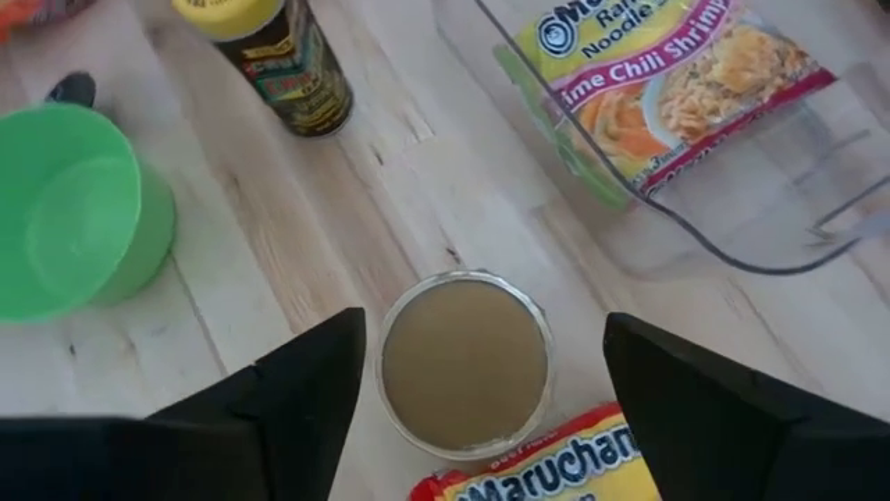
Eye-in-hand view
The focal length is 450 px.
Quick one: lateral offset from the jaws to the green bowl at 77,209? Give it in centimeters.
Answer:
left 24.3 cm
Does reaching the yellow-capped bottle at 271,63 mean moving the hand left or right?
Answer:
left
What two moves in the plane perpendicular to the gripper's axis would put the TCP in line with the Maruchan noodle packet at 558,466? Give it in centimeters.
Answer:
right 3.7 cm, down 9.8 cm
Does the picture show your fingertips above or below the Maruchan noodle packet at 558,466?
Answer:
above
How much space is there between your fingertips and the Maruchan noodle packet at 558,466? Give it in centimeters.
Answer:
11.7 cm
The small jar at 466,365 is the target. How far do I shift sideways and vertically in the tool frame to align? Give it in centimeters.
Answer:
left 0.4 cm, down 2.8 cm
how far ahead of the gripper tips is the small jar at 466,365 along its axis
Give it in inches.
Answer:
1.0 in
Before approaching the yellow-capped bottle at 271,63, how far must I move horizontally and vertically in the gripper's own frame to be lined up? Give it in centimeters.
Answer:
left 9.2 cm, up 6.5 cm
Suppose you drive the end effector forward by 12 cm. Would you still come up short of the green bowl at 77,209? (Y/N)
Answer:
Y
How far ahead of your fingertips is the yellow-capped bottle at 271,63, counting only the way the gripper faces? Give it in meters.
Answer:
0.131 m
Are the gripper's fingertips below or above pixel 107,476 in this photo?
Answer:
above
